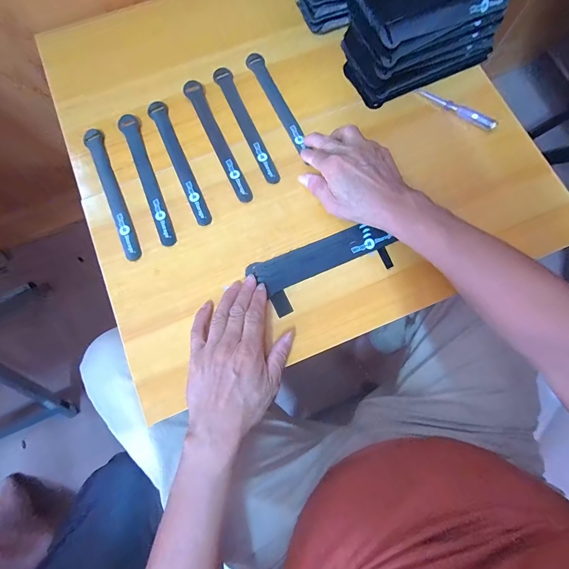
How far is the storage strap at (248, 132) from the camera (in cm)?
44.5
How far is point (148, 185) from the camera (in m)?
0.42
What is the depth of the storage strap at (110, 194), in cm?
42.1
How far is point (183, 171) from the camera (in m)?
0.43
